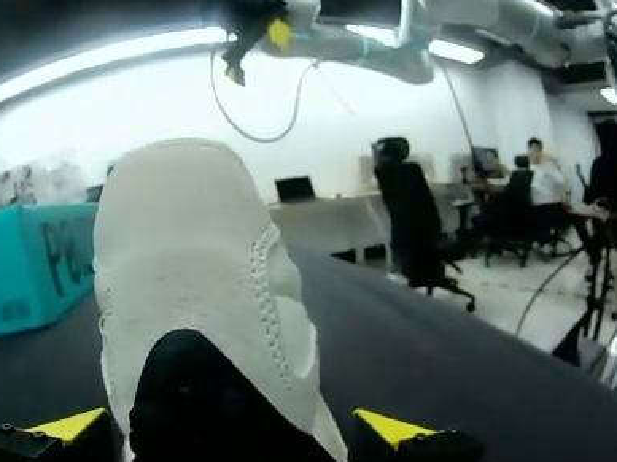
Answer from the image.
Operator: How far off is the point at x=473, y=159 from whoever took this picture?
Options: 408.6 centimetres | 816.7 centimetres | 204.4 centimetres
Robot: 408.6 centimetres
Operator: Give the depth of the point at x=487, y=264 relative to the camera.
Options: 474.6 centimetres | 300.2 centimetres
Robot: 300.2 centimetres
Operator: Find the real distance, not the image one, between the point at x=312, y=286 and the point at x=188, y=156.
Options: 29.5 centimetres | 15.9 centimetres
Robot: 29.5 centimetres
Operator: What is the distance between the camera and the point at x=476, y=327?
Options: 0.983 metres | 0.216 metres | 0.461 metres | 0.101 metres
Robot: 0.216 metres
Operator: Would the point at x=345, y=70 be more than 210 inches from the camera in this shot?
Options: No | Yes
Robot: No
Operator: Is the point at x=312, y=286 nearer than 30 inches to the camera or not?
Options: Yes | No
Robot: Yes
